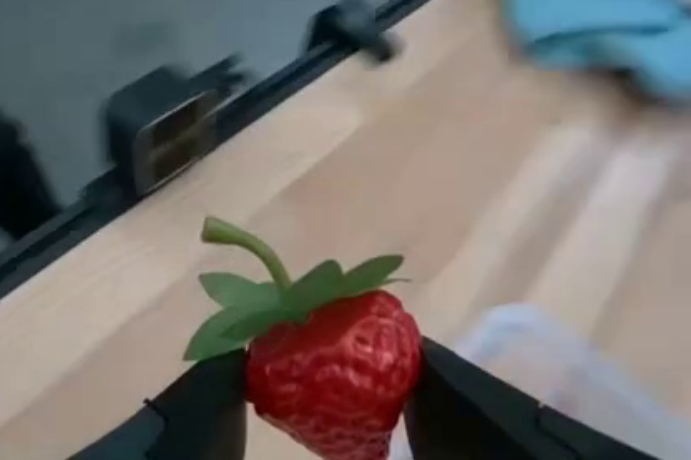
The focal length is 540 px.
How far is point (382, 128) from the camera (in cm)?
34.2
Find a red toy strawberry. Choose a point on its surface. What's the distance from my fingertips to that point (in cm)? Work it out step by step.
Where the fingertips would meet: at (324, 358), depth ~ 10.9 cm
Red toy strawberry: at (329, 331), depth ~ 9.0 cm
Ahead = object depth - fingertip depth = 9.0 - 10.9 = -1.9 cm
Right of the fingertips ~ -0.1 cm
Down from the fingertips ~ -0.8 cm
Straight-line distance = sqrt(ahead**2 + right**2 + down**2) = sqrt((-1.9)**2 + (-0.1)**2 + (-0.8)**2) = 2.1 cm
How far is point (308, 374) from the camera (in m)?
0.086
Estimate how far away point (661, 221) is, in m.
0.357
